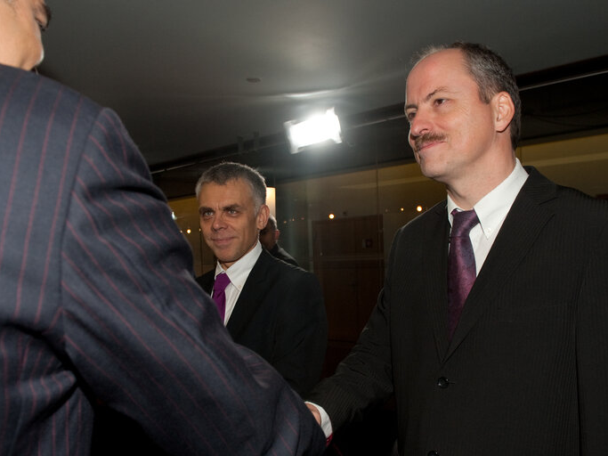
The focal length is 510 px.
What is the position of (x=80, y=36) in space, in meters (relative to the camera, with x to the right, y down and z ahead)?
(-1.64, -1.40, 3.73)

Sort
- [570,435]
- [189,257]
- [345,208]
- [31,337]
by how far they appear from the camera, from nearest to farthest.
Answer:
[31,337] < [189,257] < [570,435] < [345,208]

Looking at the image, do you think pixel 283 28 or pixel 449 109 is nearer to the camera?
pixel 449 109

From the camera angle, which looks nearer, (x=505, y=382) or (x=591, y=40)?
(x=505, y=382)

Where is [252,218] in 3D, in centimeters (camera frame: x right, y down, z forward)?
(-24, -4, 240)

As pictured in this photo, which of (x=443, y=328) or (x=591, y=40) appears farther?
(x=591, y=40)

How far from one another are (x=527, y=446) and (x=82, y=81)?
4599 mm

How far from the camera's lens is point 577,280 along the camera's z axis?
4.15 feet

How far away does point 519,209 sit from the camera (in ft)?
4.60

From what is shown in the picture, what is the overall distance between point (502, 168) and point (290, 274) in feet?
3.31

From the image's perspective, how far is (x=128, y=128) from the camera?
20.4 feet

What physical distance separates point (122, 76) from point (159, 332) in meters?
4.37

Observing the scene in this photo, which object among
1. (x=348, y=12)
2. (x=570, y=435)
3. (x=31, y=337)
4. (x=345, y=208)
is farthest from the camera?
(x=345, y=208)

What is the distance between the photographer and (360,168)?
6.58 metres

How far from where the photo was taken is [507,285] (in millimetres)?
1323

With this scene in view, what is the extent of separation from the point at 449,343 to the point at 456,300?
139 millimetres

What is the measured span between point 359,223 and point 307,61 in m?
2.79

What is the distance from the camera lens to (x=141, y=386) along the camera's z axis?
69cm

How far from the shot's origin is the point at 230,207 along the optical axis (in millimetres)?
2372

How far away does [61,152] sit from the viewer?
595 millimetres

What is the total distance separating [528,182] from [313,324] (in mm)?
1028

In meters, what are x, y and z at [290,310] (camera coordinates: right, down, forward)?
(-0.05, 0.34, 2.06)

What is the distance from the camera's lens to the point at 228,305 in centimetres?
230
